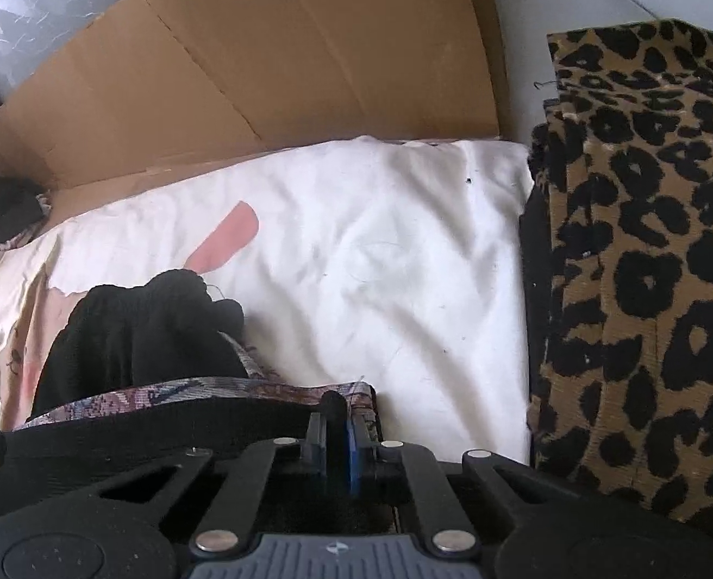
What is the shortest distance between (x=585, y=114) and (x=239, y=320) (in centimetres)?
20.6

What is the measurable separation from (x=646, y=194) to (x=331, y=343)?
168 mm

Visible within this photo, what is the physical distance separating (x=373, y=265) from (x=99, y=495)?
190 millimetres

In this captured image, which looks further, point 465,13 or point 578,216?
point 465,13

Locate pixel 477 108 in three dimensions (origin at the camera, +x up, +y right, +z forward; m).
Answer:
(0.136, 0.090, 0.269)

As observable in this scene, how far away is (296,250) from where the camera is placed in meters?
0.264

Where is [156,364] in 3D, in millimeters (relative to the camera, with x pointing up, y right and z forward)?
(-35, -98, 177)

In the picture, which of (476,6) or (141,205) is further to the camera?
(141,205)

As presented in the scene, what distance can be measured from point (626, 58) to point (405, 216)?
0.586 feet

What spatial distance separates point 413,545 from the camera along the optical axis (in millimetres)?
54

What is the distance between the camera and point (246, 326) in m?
0.243

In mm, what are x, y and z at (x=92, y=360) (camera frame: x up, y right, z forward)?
(-38, -154, 196)

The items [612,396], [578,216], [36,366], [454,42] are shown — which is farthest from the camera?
[36,366]

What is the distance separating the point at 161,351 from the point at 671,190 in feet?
0.758

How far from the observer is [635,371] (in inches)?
3.61

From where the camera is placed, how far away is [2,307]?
38.7 centimetres

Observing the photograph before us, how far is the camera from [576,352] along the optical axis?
105 mm

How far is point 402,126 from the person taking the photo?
0.308 metres

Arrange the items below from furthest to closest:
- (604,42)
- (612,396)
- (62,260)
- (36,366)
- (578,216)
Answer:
(62,260), (36,366), (604,42), (578,216), (612,396)

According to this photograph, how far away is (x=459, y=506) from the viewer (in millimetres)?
63

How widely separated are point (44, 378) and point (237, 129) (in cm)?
28.6

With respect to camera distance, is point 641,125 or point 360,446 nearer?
point 360,446

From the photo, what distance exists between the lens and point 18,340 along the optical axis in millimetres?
311
